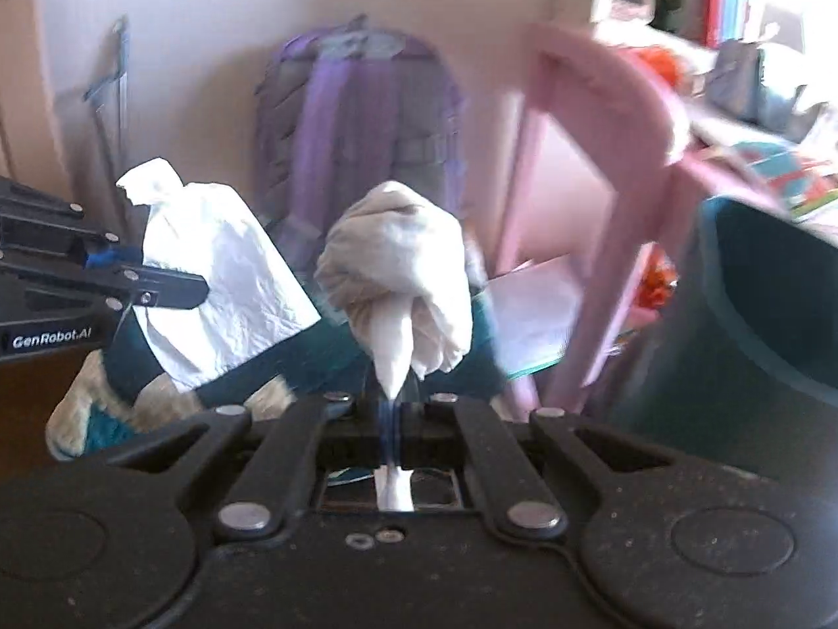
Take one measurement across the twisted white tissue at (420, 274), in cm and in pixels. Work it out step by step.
True span ≈ 3.4 cm
Opposite edges: (348, 317), (463, 249)
Span in pixels = √((463 − 348)² + (317 − 249)²) = 134 px
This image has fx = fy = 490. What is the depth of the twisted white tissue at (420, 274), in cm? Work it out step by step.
Distance = focal length × true span ÷ span in pixels = 490 × 3.4 ÷ 134 = 12.4 cm
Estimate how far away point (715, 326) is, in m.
0.210
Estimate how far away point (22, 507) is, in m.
0.047
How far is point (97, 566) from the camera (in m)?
0.041
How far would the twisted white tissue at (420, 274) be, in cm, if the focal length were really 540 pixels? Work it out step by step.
Distance = focal length × true span ÷ span in pixels = 540 × 3.4 ÷ 134 = 13.7 cm
